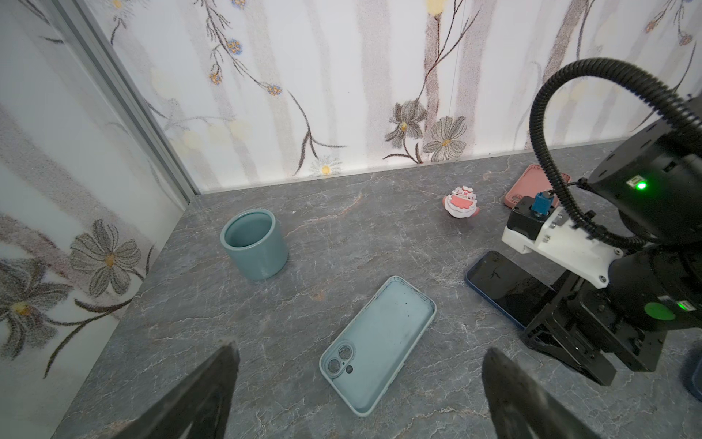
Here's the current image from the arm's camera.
Left or right: where is the small pink toy @ (461, 201) relative to the jaws?
=> right
How far does the empty light blue phone case @ (379, 342) sit to either side of the jaws?
=> right by 2.8 cm
How far past the fingertips, in the pointing direction, is the empty light blue phone case @ (379, 342)?
=> around 14.1 cm
Moving forward 14 cm along where it's aimed, does the hand stay short of the small pink toy @ (461, 201)?
=> yes
